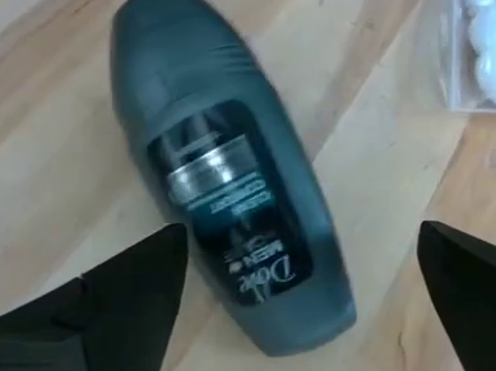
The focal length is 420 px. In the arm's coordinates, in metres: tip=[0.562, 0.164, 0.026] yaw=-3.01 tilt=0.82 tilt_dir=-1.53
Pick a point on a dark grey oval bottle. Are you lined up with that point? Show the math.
Dark grey oval bottle: at (227, 237)
Where the gripper would land, going straight down: (313, 244)
Gap right in the image ~ -0.022 m
Gap up in the image ~ -0.001 m
Image right, in the arm's axes = (cos(yaw), sin(yaw)) = (cos(-3.01), sin(-3.01)) = (-0.991, -0.131)
Image up, in the arm's axes = (-sin(yaw), cos(yaw)) = (0.131, -0.991)
Move = gap right * image right + gap up * image up = -0.022 * (-0.991, -0.131) + (-0.001) * (0.131, -0.991) = (0.022, 0.004) m
New position = tip + move = (0.562, 0.164) + (0.022, 0.004) = (0.584, 0.168) m
Distance to move = sqrt(0.022**2 + 0.004**2) = 0.022 m
Lined up (within 0.02 m)? 0.022 >= 0.02, so no
